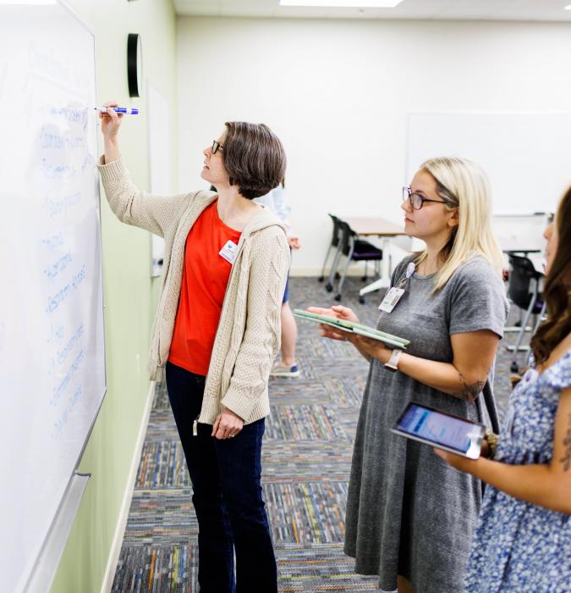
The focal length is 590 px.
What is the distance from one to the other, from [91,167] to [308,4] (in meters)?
5.22

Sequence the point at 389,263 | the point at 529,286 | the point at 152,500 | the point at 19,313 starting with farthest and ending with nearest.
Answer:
1. the point at 389,263
2. the point at 529,286
3. the point at 152,500
4. the point at 19,313

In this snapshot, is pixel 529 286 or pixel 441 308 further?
pixel 529 286

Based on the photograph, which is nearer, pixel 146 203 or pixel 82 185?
pixel 82 185

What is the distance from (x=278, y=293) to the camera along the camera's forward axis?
1543 mm

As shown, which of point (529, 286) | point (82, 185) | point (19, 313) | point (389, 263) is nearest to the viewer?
point (19, 313)

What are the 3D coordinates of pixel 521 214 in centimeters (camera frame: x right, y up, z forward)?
(286, 99, 721)

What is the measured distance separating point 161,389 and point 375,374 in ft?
7.77

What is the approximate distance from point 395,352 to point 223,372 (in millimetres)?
438

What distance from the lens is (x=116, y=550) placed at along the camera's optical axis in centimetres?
211

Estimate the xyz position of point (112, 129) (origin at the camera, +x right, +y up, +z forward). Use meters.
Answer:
(-0.46, 0.44, 1.56)

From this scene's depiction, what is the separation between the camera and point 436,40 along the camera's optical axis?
675 cm

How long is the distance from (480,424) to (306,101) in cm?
622

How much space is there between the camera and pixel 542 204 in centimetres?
725

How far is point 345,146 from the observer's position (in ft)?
22.8

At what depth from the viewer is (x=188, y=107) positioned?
6.67 meters

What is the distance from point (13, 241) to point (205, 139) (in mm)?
6181

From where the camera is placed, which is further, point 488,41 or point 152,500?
point 488,41

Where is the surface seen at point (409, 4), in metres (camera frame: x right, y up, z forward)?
(1.23, 2.91, 5.93)

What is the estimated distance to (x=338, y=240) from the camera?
6617 millimetres

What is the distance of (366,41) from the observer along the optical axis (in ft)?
22.0

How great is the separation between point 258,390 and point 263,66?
19.2 ft

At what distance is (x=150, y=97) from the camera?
11.4ft
